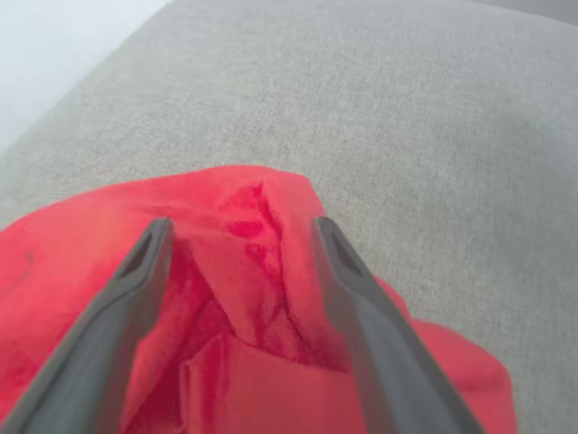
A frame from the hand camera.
**From where this photo was taken, how far away is the spot at (418, 375) in cm? Digits only.**
6.3

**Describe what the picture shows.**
Two dark gripper fingers reach toward a rumpled piece of red cloth lying on a plain grey surface.

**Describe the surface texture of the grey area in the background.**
Finely speckled, matte

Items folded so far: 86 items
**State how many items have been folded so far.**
86 items

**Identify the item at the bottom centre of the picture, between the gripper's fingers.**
It is a crumpled piece of red fabric.

**How far away does the spot at (402, 22) sit from the point where this was shot in cm? Digits only.**
34.4

**How far is the garment near (14, 292) from where the picture was taken in cm? Digits only.**
12.1

**Can you tell how far the spot at (219, 425) is from the camera in cm? Digits only.**
10.9

